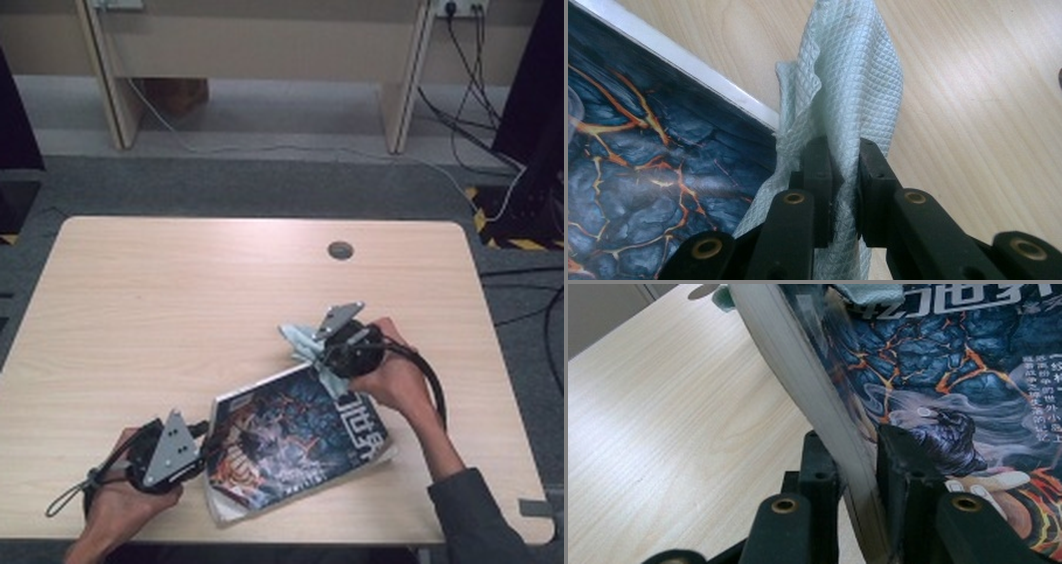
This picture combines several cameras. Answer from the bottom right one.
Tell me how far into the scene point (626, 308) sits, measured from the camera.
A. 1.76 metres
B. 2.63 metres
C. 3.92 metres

A. 1.76 metres

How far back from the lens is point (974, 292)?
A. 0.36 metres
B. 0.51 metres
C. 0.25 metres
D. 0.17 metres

C. 0.25 metres

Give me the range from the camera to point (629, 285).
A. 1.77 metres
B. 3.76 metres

A. 1.77 metres

